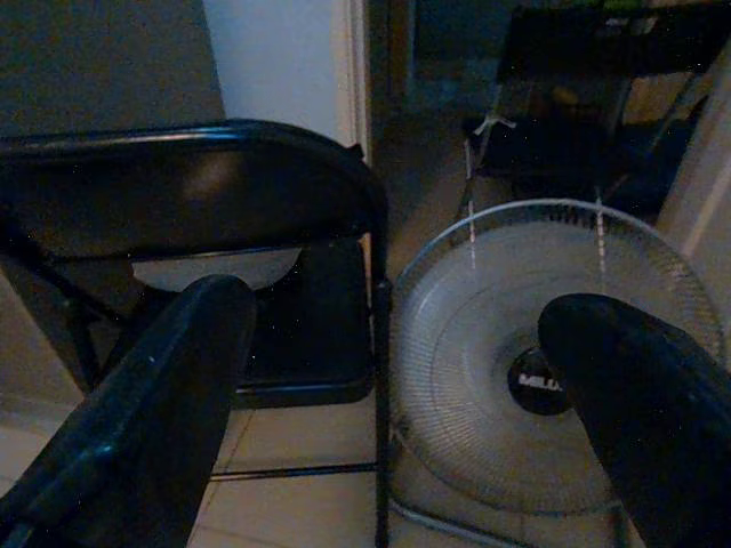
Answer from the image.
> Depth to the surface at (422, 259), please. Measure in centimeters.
The surface at (422, 259) has a depth from the camera of 59.2 centimeters.
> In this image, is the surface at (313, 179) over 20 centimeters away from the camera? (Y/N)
Y
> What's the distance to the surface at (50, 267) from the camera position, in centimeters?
The distance between the lens and the surface at (50, 267) is 54.4 centimeters.
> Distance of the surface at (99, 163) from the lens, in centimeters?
The surface at (99, 163) lies at roughly 38.6 centimeters from the camera.
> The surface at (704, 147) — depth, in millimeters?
The camera sees the surface at (704, 147) at a depth of 841 millimeters.
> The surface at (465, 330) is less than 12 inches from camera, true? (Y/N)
N
